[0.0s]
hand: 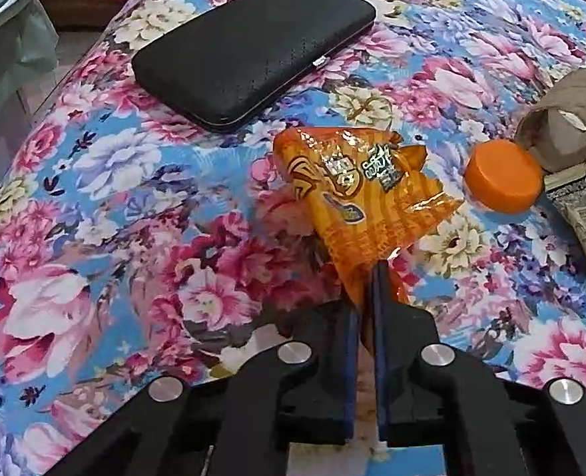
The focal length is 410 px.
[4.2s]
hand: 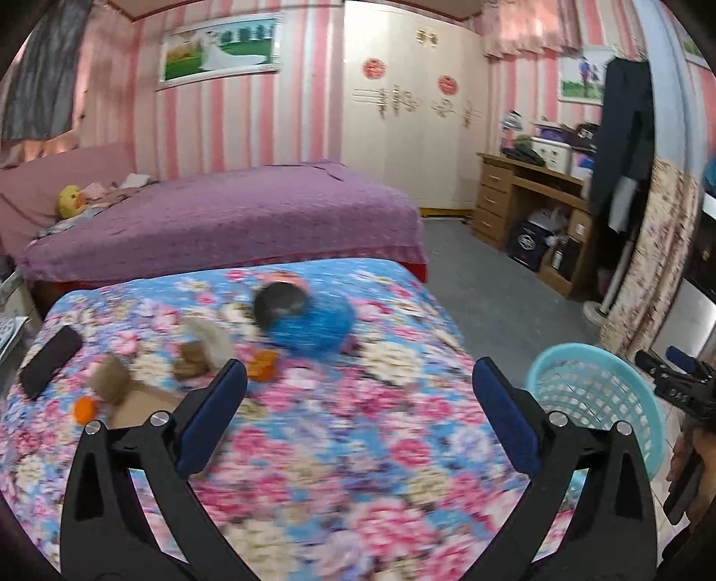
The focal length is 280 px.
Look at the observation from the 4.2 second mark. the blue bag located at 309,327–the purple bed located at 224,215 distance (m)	0.81
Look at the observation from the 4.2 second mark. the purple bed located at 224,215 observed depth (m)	0.90
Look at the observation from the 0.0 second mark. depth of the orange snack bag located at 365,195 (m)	0.13
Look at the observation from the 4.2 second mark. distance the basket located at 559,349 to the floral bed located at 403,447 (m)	0.26
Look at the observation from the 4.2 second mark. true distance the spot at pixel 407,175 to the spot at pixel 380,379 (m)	2.44
